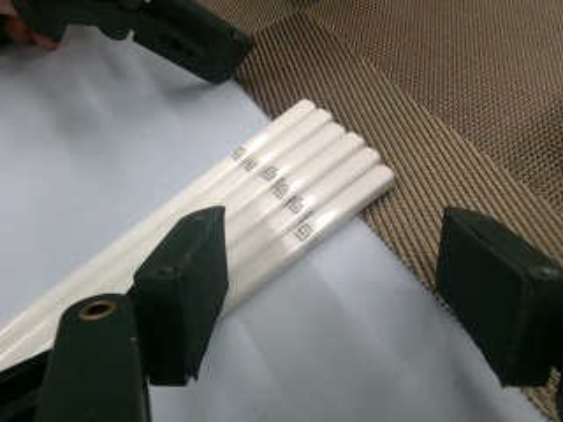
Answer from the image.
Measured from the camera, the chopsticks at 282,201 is 119 mm away.
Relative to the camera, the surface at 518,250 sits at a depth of 68 mm.
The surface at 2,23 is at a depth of 188 mm.
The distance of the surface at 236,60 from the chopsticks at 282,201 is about 67 mm.
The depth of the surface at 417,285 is 107 mm.
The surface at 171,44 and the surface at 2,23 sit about 107 mm from each other.
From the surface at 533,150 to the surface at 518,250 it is 75 mm.
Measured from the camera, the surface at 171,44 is 141 mm away.
